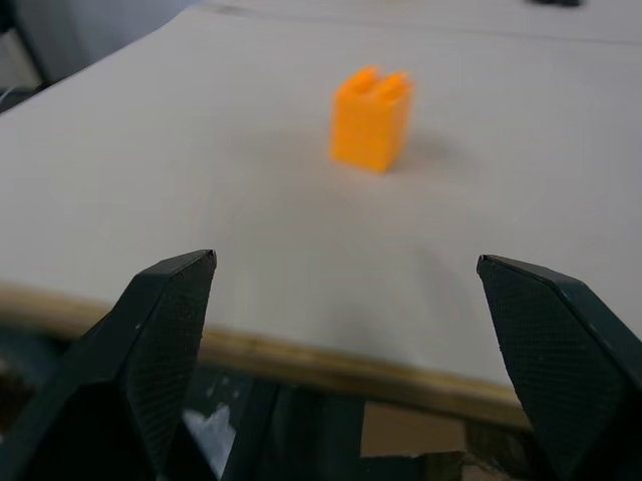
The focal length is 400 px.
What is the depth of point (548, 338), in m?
0.073
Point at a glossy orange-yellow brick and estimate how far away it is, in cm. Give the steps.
Position in the image: (371, 114)
Opposite edges: (362, 166), (377, 70)
Span in the image = √((377 − 362)² + (166 − 70)²) = 97 px
True span ≈ 5.1 cm
Distance = focal length × true span ÷ span in the image = 400 × 5.1 ÷ 97 = 21.0 cm
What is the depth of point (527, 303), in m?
0.081
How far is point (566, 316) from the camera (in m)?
0.068
